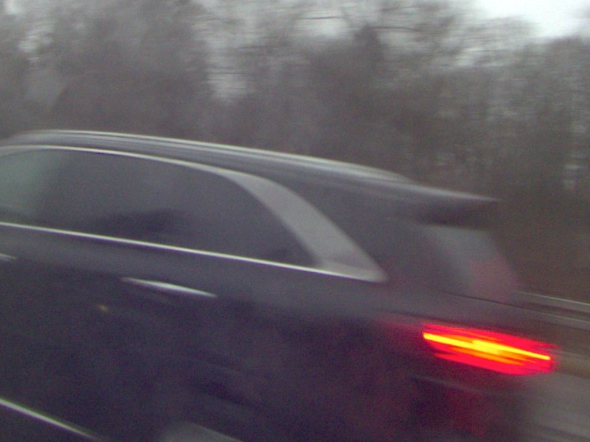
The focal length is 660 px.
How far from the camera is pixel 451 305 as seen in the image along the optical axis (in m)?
2.39

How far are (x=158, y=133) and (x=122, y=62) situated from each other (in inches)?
130

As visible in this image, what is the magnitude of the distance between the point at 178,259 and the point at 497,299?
1334 millimetres

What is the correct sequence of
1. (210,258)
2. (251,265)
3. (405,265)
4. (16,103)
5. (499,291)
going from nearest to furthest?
(405,265) → (499,291) → (210,258) → (251,265) → (16,103)

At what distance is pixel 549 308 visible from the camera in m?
2.14

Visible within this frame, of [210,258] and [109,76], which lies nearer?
[210,258]

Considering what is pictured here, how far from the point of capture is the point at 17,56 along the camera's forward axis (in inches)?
739

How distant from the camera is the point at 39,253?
8.86ft

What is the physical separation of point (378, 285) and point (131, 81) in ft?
75.9

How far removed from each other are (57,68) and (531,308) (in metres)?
22.1

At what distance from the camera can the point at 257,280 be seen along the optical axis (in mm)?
2721

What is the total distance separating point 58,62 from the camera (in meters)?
21.9

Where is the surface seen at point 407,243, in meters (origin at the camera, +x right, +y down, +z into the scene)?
(0.40, 0.07, 2.48)

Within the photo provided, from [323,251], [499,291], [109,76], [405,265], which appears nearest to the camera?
[405,265]

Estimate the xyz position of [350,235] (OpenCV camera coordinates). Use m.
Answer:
(0.27, 0.07, 3.36)

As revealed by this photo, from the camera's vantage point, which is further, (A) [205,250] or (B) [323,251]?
(B) [323,251]

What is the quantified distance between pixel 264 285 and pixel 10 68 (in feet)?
59.8

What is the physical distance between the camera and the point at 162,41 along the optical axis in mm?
23762

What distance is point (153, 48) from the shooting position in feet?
77.5

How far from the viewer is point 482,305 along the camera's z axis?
221 cm

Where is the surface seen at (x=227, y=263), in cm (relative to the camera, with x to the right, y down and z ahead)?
(-31, 19, 296)

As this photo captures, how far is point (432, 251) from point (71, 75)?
66.5 feet

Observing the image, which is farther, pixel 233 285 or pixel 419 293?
pixel 233 285
